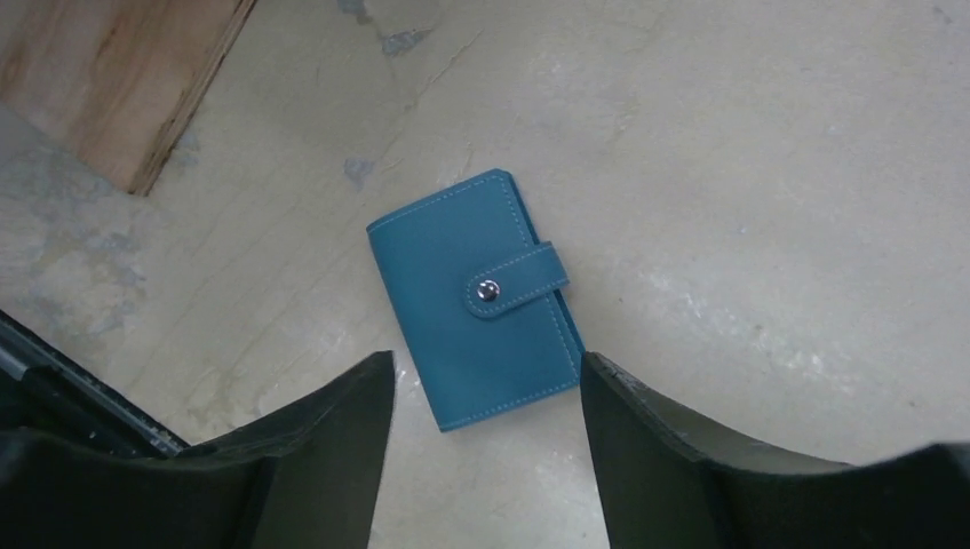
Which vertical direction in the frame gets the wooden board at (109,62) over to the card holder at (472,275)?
down
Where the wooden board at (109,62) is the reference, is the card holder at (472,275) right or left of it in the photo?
right
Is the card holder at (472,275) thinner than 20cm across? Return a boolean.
true
